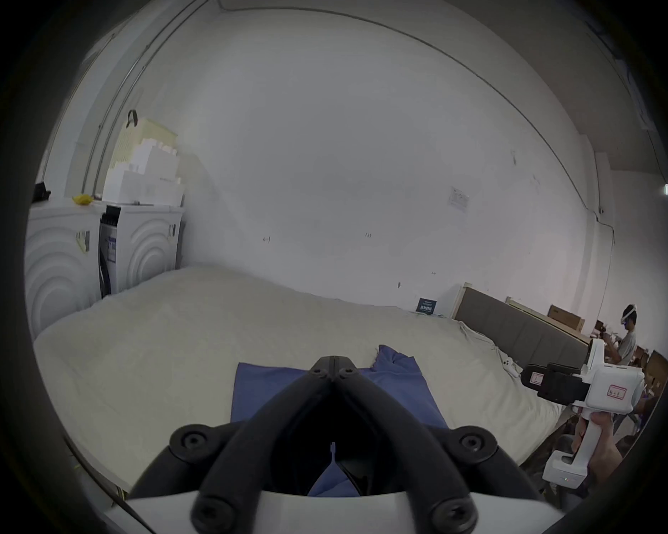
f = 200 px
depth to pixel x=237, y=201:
1.21 metres
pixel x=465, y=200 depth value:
1.41 metres
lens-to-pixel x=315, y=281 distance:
1.37 metres
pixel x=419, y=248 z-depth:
1.43 metres
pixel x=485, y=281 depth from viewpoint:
1.59 metres
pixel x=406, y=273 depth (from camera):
1.45 metres
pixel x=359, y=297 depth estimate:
1.43 metres
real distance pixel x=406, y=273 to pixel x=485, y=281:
0.92 metres
